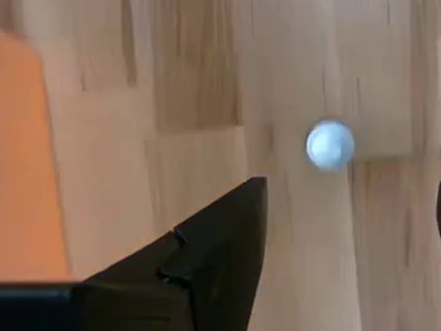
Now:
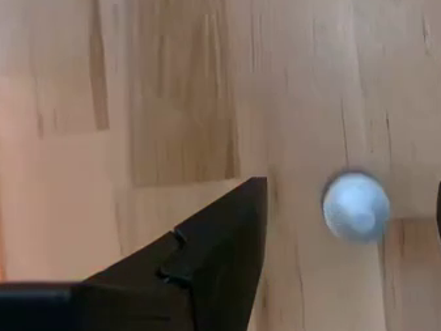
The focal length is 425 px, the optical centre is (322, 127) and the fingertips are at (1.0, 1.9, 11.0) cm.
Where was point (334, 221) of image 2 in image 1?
[315, 159]
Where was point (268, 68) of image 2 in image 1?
[265, 39]
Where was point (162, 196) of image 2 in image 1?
[182, 140]
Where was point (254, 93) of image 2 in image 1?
[254, 59]
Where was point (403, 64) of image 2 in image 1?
[371, 37]
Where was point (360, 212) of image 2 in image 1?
[335, 152]
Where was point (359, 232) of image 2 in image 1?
[334, 168]
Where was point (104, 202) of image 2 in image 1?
[136, 145]
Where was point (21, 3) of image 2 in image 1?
out of view
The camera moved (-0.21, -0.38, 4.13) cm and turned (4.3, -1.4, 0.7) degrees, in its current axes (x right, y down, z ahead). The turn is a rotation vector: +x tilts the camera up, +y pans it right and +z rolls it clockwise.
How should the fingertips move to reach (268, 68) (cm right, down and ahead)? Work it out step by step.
In image 1: (265, 39)
Lens distortion: small
Corrected for the turn = (265, 39) rotated by (-4.3, 1.4, -0.7) degrees = (275, 73)
Shift in x = 275 - 268 = 7 px, too small to triangulate
Estimated depth ≈ 14.5 cm
Right of the camera = (x - centre x) * depth / focal length = (268 - 322) * 14.5 / 425 = -1.8 cm
Down from the camera = (y - centre y) * depth / focal length = (68 - 127) * 14.5 / 425 = -2.0 cm
From the fingertips = (right, down, depth) - fingertips = (-1.8, -2.0, 14.5) - (1.0, 1.9, 11.0) = (-2.8, -3.9, 3.5) cm
If I closed now, would that point be between the fingertips? no
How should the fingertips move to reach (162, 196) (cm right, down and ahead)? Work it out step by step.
In image 1: (182, 140)
Lens distortion: small
Corrected for the turn = (182, 140) rotated by (-4.3, 1.4, -0.7) degrees = (193, 173)
Shift in x = 193 - 162 = 31 px
Pixels from centre = 193 - 322 = -129 px
Depth = (focal length * move right - pixels from centre * move ahead) / shift = (425 * (-0.21) - (-129) * 4.13) / 31 = (-89.25 - (-532.77)) / 31 = 443.52 / 31 = 14.3 cm
Right of the camera = (x - centre x) * depth / focal length = (162 - 322) * 14.3 / 425 = -5.4 cm
Down from the camera = (y - centre y) * depth / focal length = (196 - 127) * 14.3 / 425 = 2.3 cm
From the fingertips = (right, down, depth) - fingertips = (-5.4, 2.3, 14.3) - (1.0, 1.9, 11.0) = (-6.4, 0.4, 3.3) cm
If I closed now, would that point be between the fingertips? no
